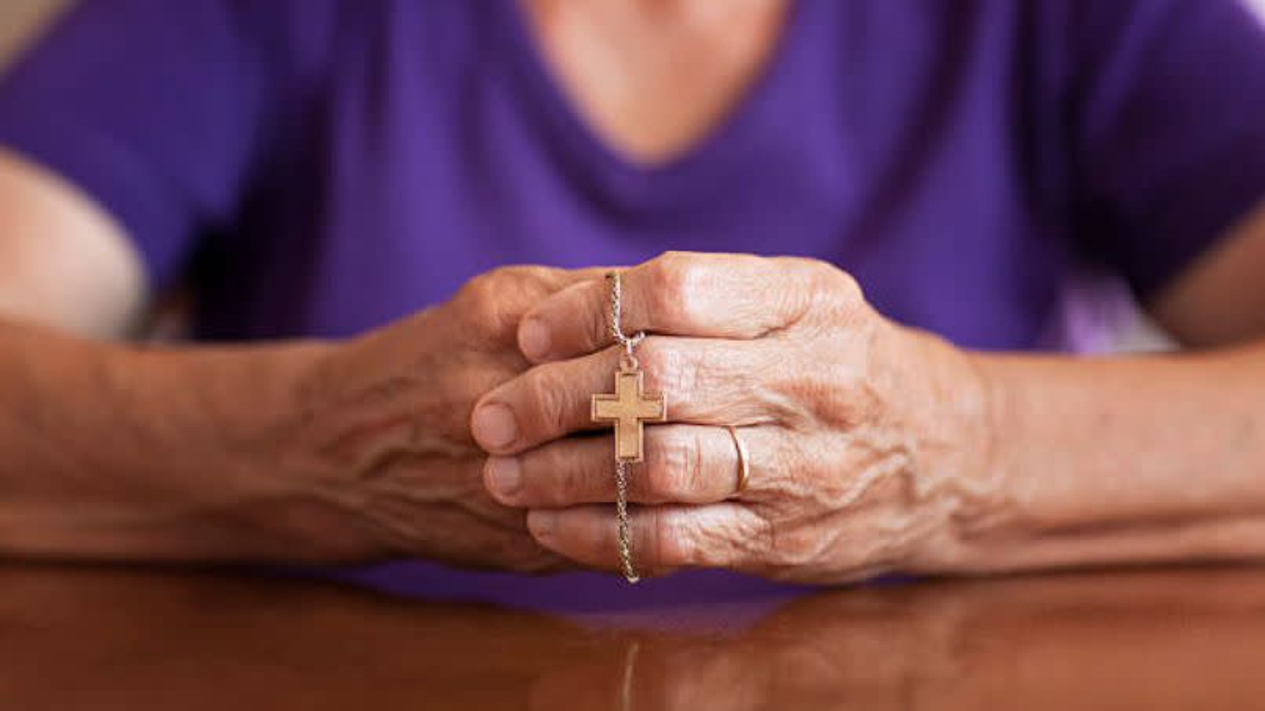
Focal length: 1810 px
Prompt: How far is the gold cross pendant at (x=630, y=412) away from pixel (x=1264, y=473)?
A) 0.14 m
B) 0.10 m
C) 0.21 m
Response: C)

Prompt: Tell me the distance from the viewpoint to the gold cross pendant.
A) 1.76 m
B) 0.90 m
C) 0.46 m
Response: C)

Prompt: How far are pixel (x=689, y=269) and pixel (x=831, y=449) from each other?
A) 0.07 m
B) 0.12 m
C) 0.23 m
D) 0.44 m
Response: A)

Prompt: Camera distance of pixel (x=1264, y=473)?
A) 0.93 m
B) 0.54 m
Response: B)

Prompt: pixel (x=689, y=269) further than 1 m from cam
A) Yes
B) No
Response: B)

Prompt: Range to pixel (x=831, y=449)?
A) 0.49 m
B) 0.15 m
C) 0.22 m
D) 0.33 m
Response: A)

